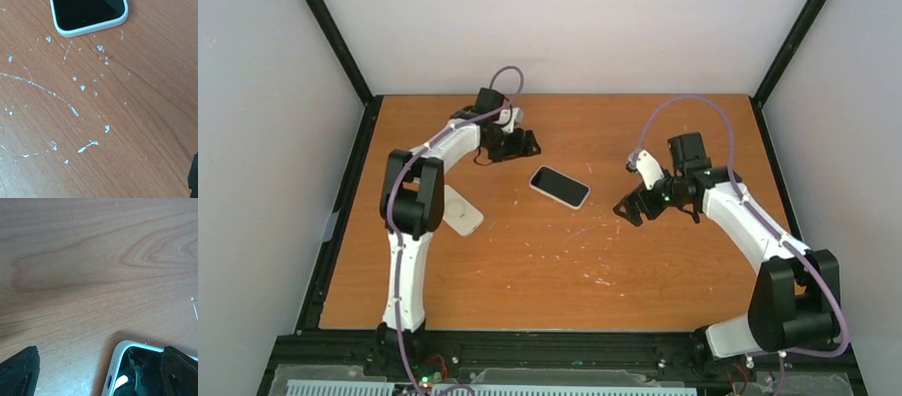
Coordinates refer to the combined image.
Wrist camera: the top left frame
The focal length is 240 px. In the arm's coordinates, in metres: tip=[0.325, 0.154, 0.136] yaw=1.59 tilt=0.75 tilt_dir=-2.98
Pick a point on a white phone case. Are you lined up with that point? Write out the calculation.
White phone case: at (90, 29)
Spot straight below the gripper: (98, 147)
Error right in the picture ~ -0.004 m
Error up in the picture ~ 0.113 m
Picture right, in the arm's axes = (cos(yaw), sin(yaw)) = (cos(1.59), sin(1.59)) = (-0.019, 1.000)
Picture up, in the arm's axes = (-sin(yaw), cos(yaw)) = (-1.000, -0.019)
Move = error right * picture right + error up * picture up = -0.004 * (-0.019, 1.000) + 0.113 * (-1.000, -0.019) = (-0.113, -0.006) m
Target = tip + move = (0.325, 0.154) + (-0.113, -0.006) = (0.212, 0.148) m
Length of the move = sqrt((-0.113)**2 + (-0.006)**2) = 0.113 m
Lined up (within 0.02 m)? 0.113 >= 0.02, so no
